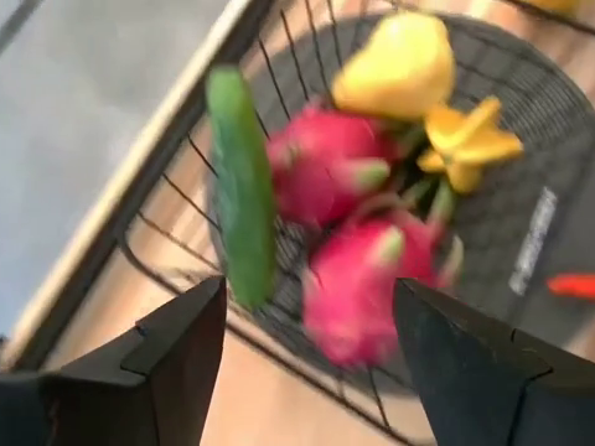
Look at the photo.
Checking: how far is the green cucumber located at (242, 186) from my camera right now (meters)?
Approximately 0.269 m.
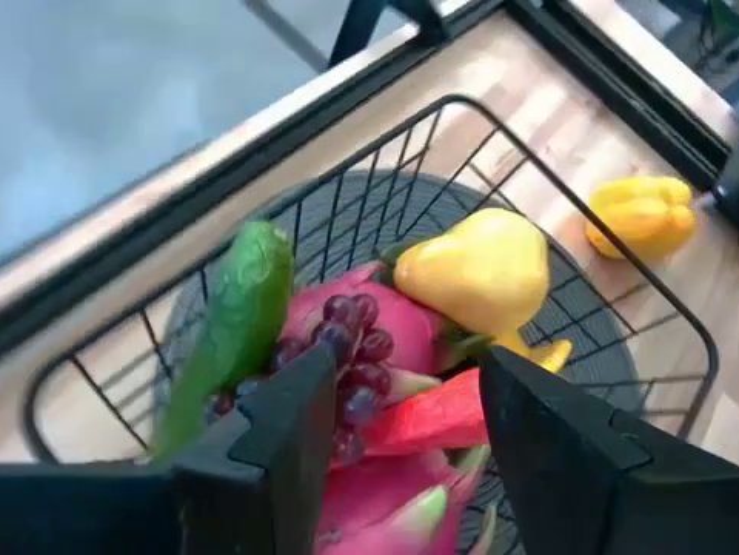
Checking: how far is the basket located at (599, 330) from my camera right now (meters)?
Approximately 0.428 m.
